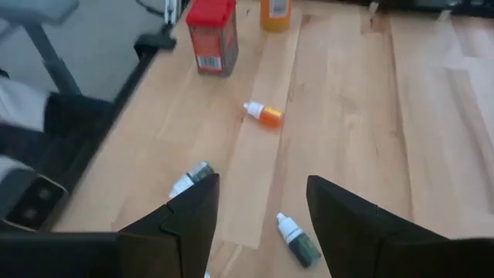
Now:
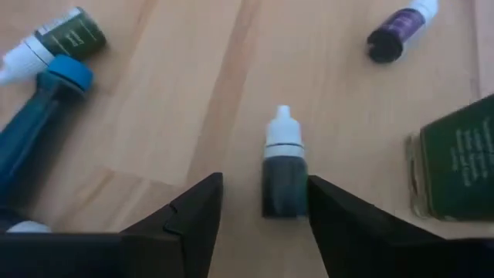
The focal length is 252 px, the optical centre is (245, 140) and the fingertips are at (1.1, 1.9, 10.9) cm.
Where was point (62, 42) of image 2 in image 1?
[199, 178]
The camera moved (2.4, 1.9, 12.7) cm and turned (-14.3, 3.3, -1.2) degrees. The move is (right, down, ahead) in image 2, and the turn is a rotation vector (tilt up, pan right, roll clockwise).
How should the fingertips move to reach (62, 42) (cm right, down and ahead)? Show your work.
Match in image 1: (199, 178)
Lens distortion: small
With the camera's turn undone = (199, 178) rotated by (14.3, -3.3, 1.2) degrees = (184, 114)
Parallax in x = 184 − 62 = 122 px
Pixels from centre = 184 − 245 = -61 px
Depth = (focal length × move right − pixels from centre × move ahead) / parallax = (252 × 2.4 − (-61) × 12.7) / 122 = (604.8 − (-774.7)) / 122 = 1379.5 / 122 = 11.3 cm
Right of the camera = (x − centre x) × depth / focal length = (62 − 245) × 11.3 / 252 = -8.2 cm
Down from the camera = (y − centre y) × depth / focal length = (42 − 140) × 11.3 / 252 = -4.4 cm
Offset = (right, down, depth) − fingertips = (-8.2, -4.4, 11.3) − (1.1, 1.9, 10.9) = (-9.3, -6.3, 0.4) cm
Between the fingers? no
